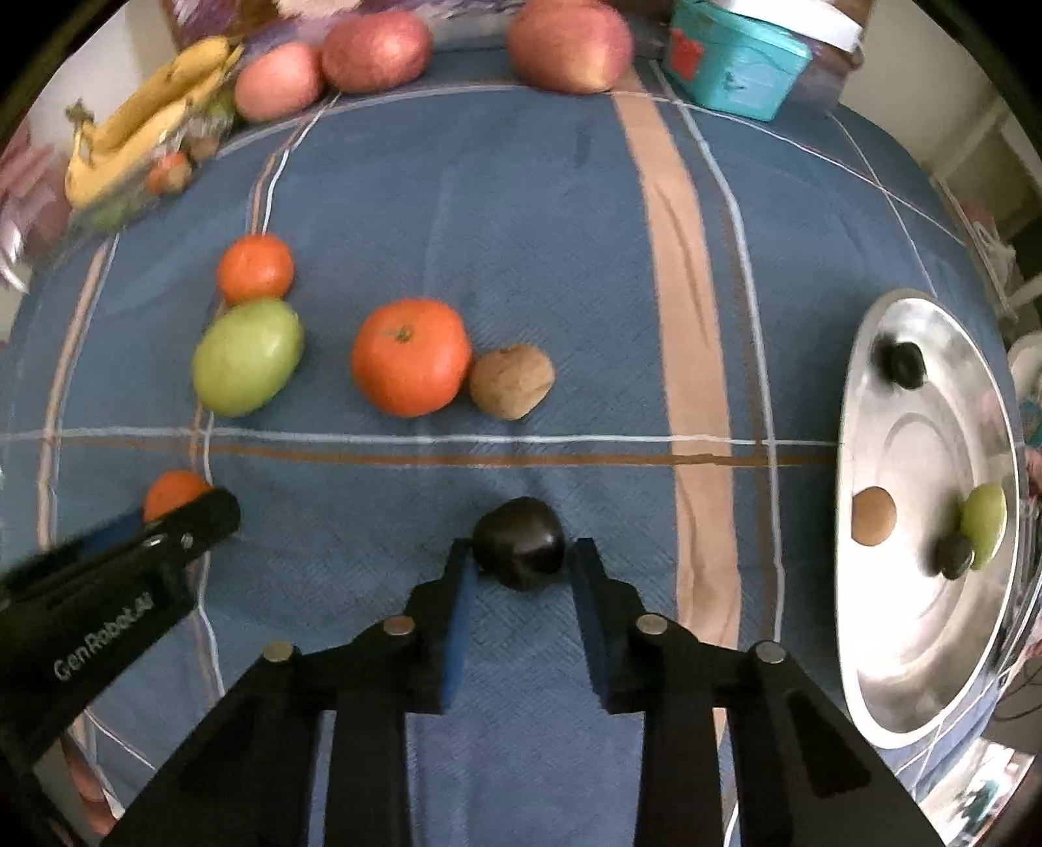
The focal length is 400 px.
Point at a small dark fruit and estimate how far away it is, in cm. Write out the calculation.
Location: (519, 542)
Endpoints: (484, 570), (558, 518)
Size in the image = √((558 − 484)² + (570 − 518)²) = 90 px
True size ≈ 2.8 cm
Distance = focal length × true size / size in the image = 400 × 2.8 / 90 = 12.4 cm
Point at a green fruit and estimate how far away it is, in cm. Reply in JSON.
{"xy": [244, 359], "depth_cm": 11.4}
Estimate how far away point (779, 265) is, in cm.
14.7
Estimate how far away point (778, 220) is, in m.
0.152
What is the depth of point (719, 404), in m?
0.140
